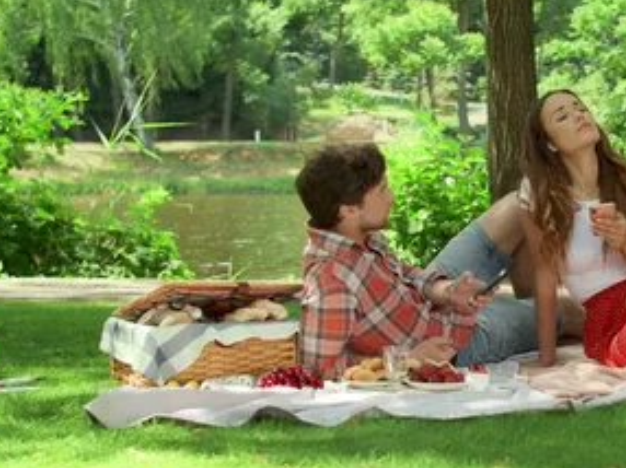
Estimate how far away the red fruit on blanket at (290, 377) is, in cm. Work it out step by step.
Edge pixels: (256, 381), (323, 381)
Real span ≈ 24.1 cm
Apparent span = 323 - 256 = 67 px
Focal length ≈ 1680 px
Depth = focal length · real span / apparent span = 1680 · 24.1 / 67 = 604.3 cm
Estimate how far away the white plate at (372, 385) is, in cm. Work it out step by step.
Edge pixels: (343, 385), (401, 385)
Real span ≈ 20.4 cm
Apparent span = 401 - 343 = 58 px
Depth = focal length · real span / apparent span = 1680 · 20.4 / 58 = 590.9 cm
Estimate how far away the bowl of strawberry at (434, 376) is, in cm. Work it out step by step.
Edge pixels: (403, 380), (466, 380)
Real span ≈ 22.2 cm
Apparent span = 466 - 403 = 63 px
Depth = focal length · real span / apparent span = 1680 · 22.2 / 63 = 592.0 cm
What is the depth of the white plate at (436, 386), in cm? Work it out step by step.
Edge pixels: (404, 385), (467, 387)
Real span ≈ 22.0 cm
Apparent span = √((467 - 404)² + (387 - 385)²) = 63 px
Depth = focal length · real span / apparent span = 1680 · 22.0 / 63 = 586.7 cm
